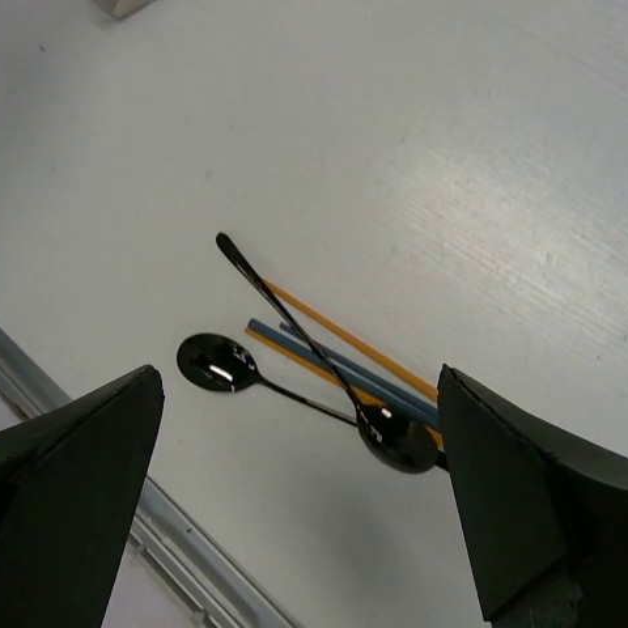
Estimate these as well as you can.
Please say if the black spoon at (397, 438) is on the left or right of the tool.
right
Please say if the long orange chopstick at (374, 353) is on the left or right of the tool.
right
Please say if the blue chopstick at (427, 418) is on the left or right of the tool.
right
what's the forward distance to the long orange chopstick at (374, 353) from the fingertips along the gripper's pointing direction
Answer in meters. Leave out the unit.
0.107
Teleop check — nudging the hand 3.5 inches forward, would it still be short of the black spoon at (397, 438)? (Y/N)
N
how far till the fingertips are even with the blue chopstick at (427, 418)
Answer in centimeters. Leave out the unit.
6.9
